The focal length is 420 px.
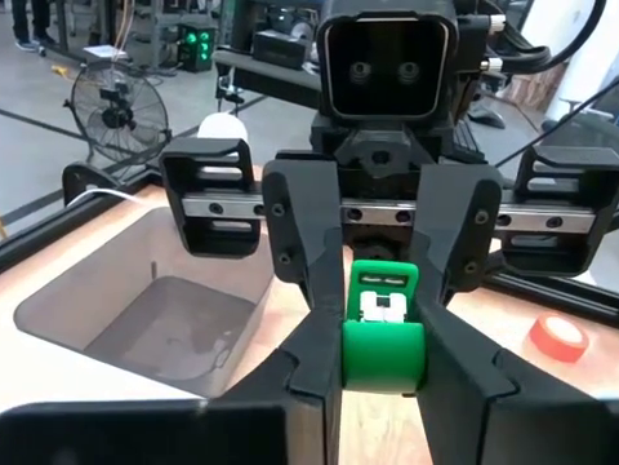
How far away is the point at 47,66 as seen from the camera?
382.0 cm

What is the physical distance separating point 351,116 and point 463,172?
5.5 centimetres

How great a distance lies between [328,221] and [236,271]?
0.987 feet

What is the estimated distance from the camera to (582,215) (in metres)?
0.160

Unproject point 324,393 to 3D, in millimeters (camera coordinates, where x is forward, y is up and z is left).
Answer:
(60, -23, -2)

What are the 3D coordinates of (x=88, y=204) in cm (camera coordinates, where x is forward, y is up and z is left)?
(52.1, 3.3, 26.7)

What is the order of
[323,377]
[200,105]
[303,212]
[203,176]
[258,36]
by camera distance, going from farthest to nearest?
1. [200,105]
2. [258,36]
3. [203,176]
4. [303,212]
5. [323,377]

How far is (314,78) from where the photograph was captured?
85.4 centimetres

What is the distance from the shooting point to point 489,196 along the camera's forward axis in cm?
14.8

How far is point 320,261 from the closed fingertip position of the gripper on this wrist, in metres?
0.034

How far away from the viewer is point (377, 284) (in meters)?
0.098

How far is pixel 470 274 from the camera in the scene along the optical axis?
0.164 m

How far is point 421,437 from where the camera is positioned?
34.6 centimetres

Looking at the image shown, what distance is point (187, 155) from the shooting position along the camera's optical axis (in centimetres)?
16.8

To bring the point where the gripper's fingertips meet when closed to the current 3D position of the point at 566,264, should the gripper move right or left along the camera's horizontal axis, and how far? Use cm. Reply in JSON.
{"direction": "right", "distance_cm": 9.6}

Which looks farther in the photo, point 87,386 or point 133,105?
point 133,105

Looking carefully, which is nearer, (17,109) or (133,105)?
(133,105)

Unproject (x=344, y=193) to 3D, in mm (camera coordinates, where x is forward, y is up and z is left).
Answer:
(178, 17, -15)

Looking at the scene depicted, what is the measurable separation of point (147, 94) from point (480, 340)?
8.274 feet

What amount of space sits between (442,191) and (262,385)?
0.356 ft

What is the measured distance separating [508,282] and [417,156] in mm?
464

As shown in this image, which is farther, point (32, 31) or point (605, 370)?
point (32, 31)

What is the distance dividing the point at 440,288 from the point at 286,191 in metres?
0.066

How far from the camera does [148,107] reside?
2331 mm

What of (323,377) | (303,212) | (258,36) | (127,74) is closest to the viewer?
(323,377)

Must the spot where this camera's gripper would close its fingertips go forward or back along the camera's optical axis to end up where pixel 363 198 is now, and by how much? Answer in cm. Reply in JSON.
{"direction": "forward", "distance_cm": 6.9}

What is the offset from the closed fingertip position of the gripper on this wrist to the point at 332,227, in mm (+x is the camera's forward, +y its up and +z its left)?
(39, 22, 9)
